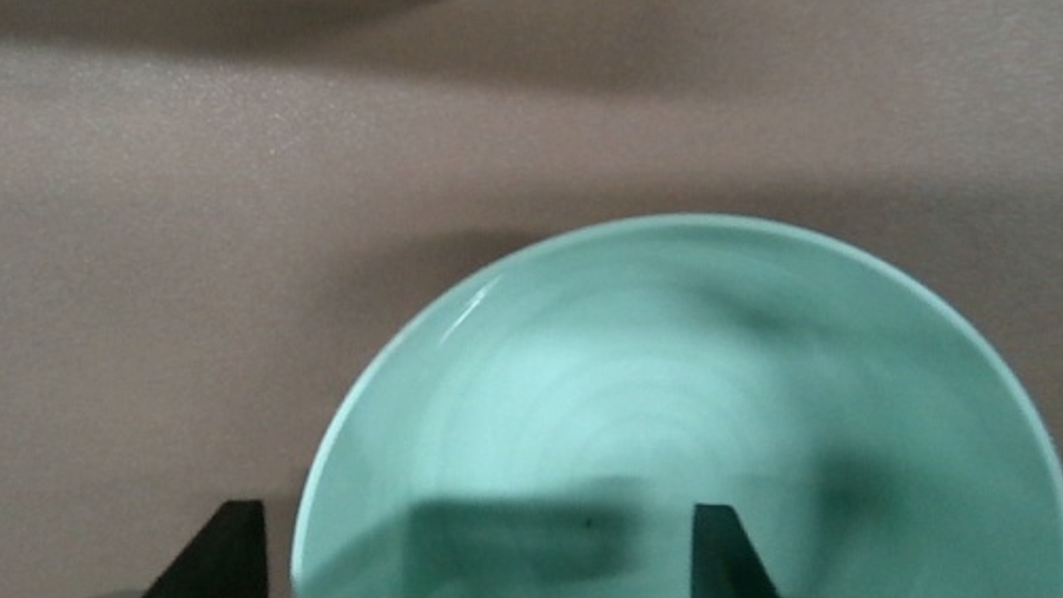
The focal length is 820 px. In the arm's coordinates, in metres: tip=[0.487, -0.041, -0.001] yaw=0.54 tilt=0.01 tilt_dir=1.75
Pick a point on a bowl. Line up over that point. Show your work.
Bowl: at (637, 370)
Spot straight below the gripper: (477, 561)
Offset right in the image ≈ 0.033 m
Offset up in the image ≈ 0.037 m
Image right, in the arm's axes = (cos(yaw), sin(yaw)) = (cos(0.54), sin(0.54)) = (0.858, 0.514)
Image up, in the arm's axes = (-sin(yaw), cos(yaw)) = (-0.514, 0.858)
Move = offset right · image right + offset up · image up = 0.033 · (0.858, 0.514) + 0.037 · (-0.514, 0.858) = (0.009, 0.049) m
Goal = tip + move = (0.487, -0.041) + (0.009, 0.049) = (0.496, 0.008) m
Distance to move = √(0.009² + 0.049²) = 0.050 m
Lined up before the move (within 0.02 m)? 0.050 ≥ 0.02, so no
